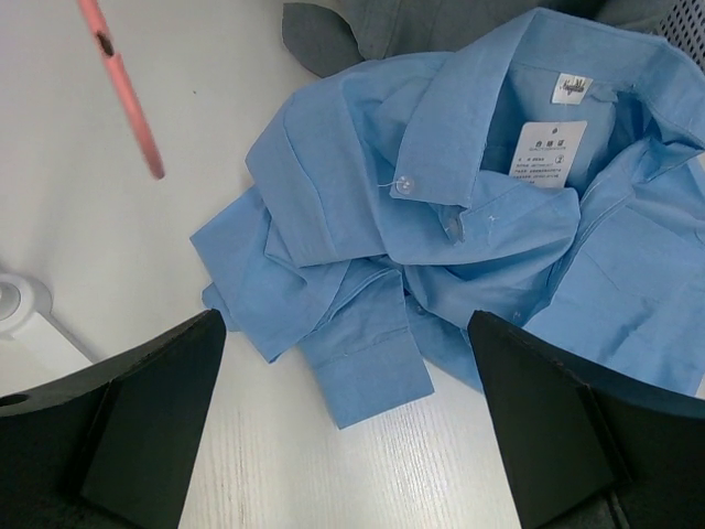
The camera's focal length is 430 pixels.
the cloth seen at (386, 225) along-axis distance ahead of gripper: 128 millimeters
